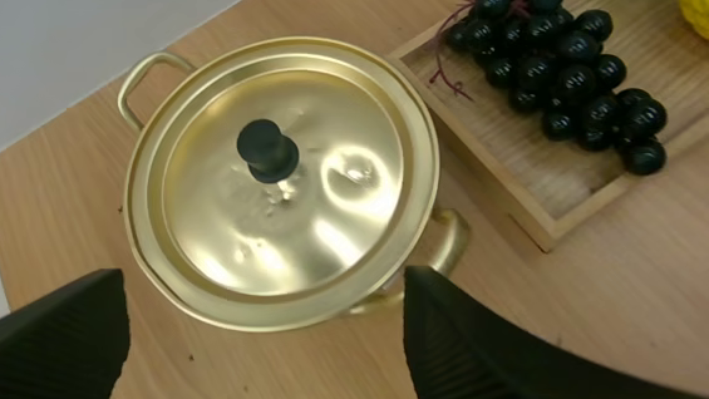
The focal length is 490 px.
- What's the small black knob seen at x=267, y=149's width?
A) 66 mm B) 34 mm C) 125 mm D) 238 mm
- B
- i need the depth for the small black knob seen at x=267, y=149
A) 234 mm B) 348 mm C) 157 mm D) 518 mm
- A
